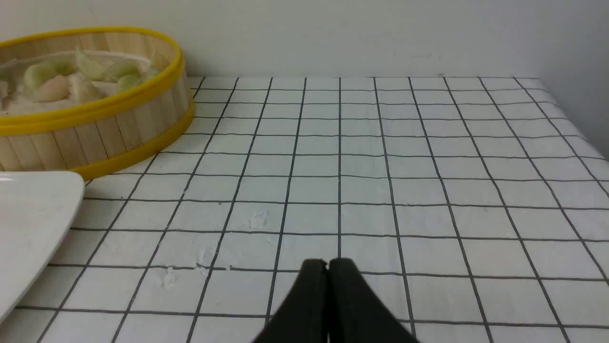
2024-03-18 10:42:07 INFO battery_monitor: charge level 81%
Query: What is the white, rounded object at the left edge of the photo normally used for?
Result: It appears to be a plate, which is normally used for serving or holding food.
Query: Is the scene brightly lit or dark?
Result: The scene is brightly lit.
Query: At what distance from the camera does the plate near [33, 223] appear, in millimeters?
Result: 351
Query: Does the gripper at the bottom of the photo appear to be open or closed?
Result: It appears closed.
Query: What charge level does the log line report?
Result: The log line reports a charge level of 81%.
